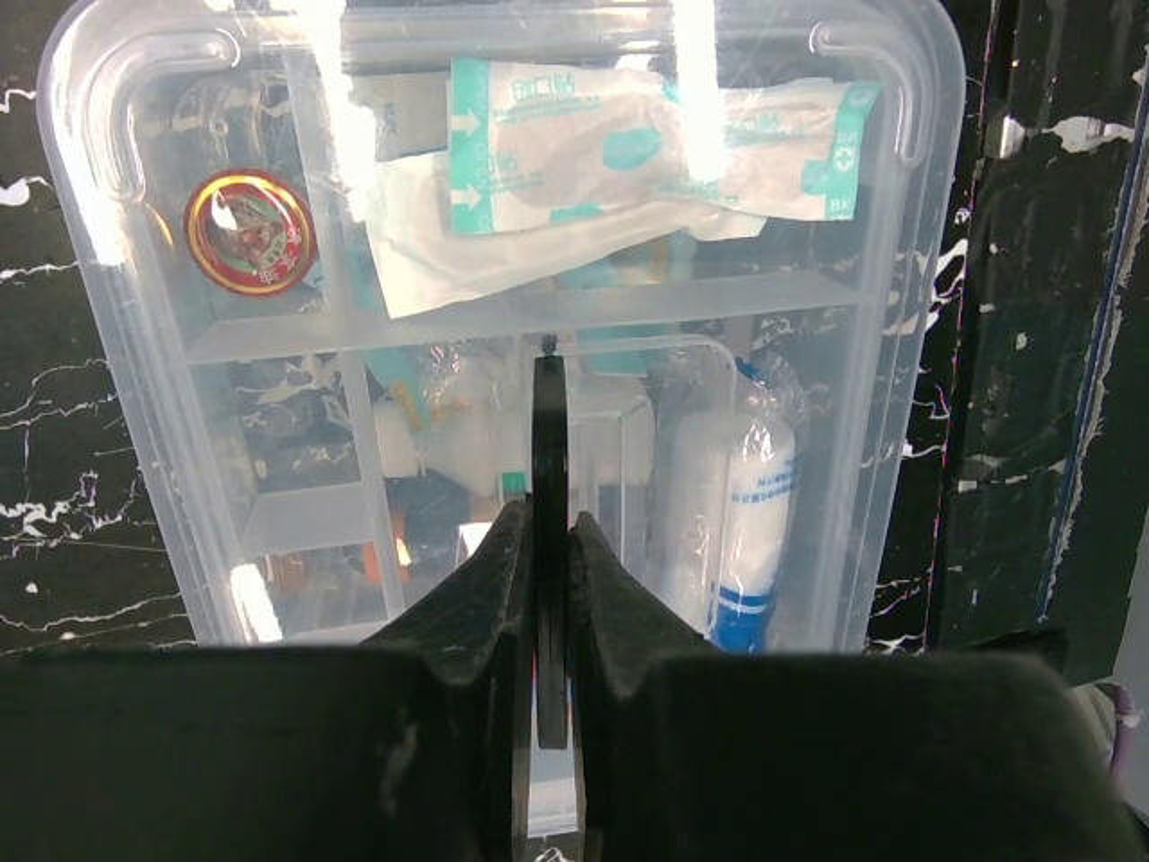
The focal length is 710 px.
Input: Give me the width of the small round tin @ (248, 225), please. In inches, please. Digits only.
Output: 1.0
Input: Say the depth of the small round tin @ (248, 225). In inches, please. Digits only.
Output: 5.3
